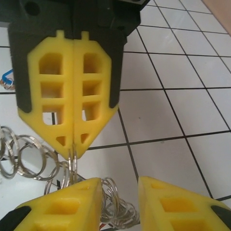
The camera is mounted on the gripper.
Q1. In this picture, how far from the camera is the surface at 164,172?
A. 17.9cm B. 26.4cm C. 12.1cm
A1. B

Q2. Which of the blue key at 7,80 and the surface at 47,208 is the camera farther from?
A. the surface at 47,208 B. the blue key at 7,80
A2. B

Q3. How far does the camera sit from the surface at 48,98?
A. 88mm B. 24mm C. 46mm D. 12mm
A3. A

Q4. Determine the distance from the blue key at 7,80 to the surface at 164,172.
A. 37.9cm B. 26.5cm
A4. B

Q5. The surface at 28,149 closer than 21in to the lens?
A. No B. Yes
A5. B

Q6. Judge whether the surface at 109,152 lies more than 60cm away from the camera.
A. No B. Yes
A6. A

